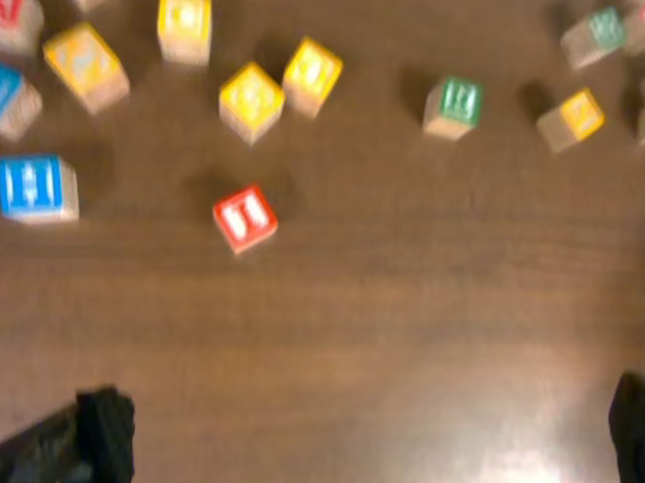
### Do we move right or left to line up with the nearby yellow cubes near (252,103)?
left

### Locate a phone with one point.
phone not visible

